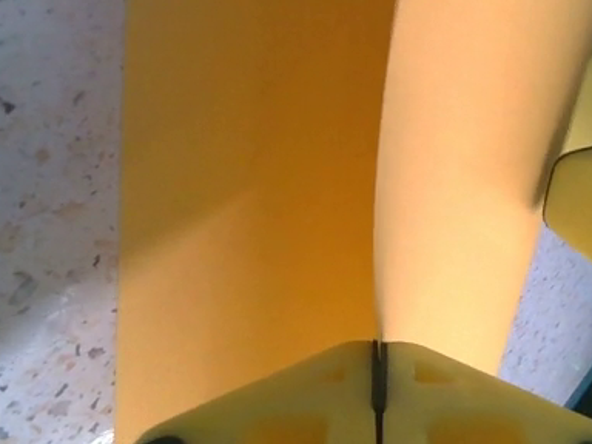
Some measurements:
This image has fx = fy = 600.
For the fingers to line up with the paper at pixel <279, 47>, the hand should shift 17mm to the left.
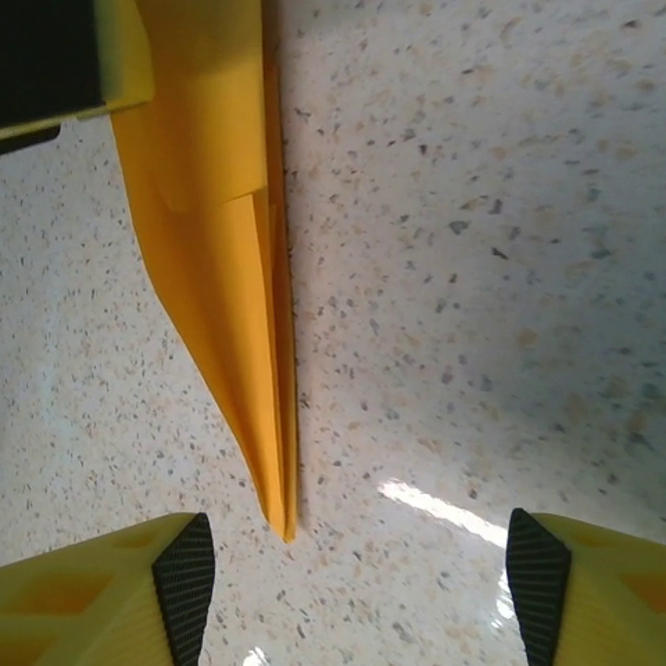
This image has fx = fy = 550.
For the fingers to line up with the black-and-yellow block at pixel <3, 68>, the hand should shift 60mm to the left.
